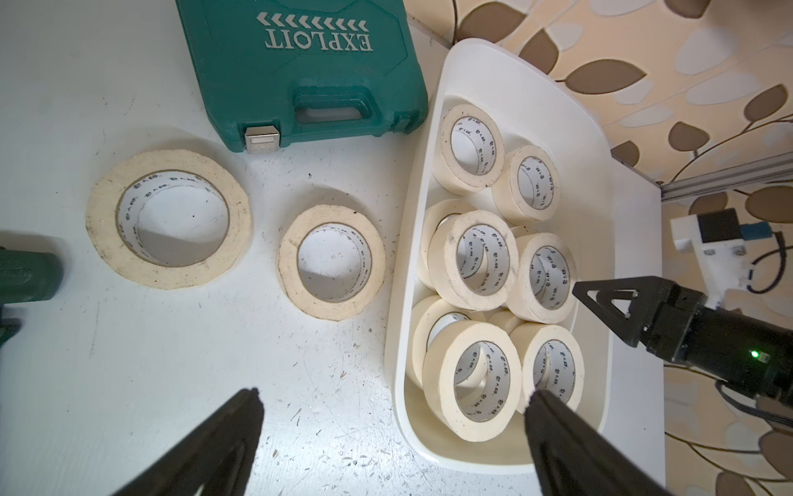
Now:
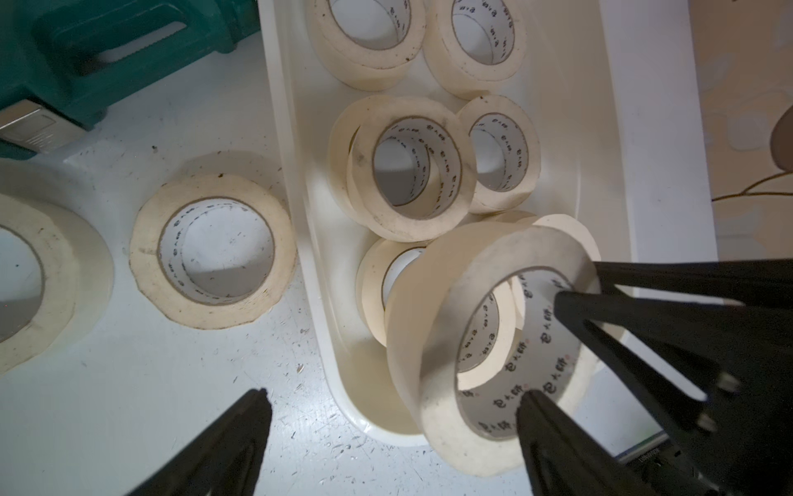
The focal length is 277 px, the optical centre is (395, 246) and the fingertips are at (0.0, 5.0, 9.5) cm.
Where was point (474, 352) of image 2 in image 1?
[483, 411]
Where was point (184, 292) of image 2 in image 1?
[302, 281]
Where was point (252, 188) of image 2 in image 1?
[370, 228]
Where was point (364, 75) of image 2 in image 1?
[457, 185]
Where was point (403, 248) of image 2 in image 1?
[451, 309]
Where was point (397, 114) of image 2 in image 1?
[479, 220]
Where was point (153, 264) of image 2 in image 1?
[293, 253]
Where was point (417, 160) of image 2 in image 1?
[471, 251]
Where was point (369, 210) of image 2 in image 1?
[447, 274]
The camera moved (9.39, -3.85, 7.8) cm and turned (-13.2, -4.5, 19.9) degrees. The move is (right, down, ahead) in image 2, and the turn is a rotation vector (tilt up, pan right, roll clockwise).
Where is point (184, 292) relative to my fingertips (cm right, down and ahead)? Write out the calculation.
Same point in image 1: (302, 281)
Lens distortion: small
With the camera's turn undone = (302, 281) rotated by (13.2, 4.5, -19.9) degrees = (332, 243)
Disparity in x = 332 - 184 = 148 px
Pixels from centre = 332 - 395 = -63 px
Depth = (focal length * move right - pixels from centre * move ahead) / disparity = (277 * 9.39 - (-63) * 7.8) / 148 = (2601.03 - (-491.4)) / 148 = 3092.43 / 148 = 20.9 cm
Right of the camera ~ -16.0 cm
Down from the camera ~ 3.2 cm
Offset = (right, down, depth) - fingertips = (-16.0, 3.2, 20.9) - (0.0, 5.0, 9.5) = (-16.0, -1.8, 11.4) cm
Between the fingers? no
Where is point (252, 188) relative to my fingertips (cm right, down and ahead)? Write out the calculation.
Same point in image 1: (370, 228)
Lens distortion: small
With the camera's turn undone = (370, 228) rotated by (13.2, 4.5, -19.9) degrees = (375, 170)
Disparity in x = 375 - 252 = 123 px
Pixels from centre = 375 - 395 = -20 px
Depth = (focal length * move right - pixels from centre * move ahead) / disparity = (277 * 9.39 - (-20) * 7.8) / 123 = (2601.03 - (-156)) / 123 = 2757.03 / 123 = 22.4 cm
Right of the camera ~ -11.5 cm
Down from the camera ~ -4.4 cm
Offset = (right, down, depth) - fingertips = (-11.5, -4.4, 22.4) - (0.0, 5.0, 9.5) = (-11.5, -9.4, 12.9) cm
Between the fingers? no
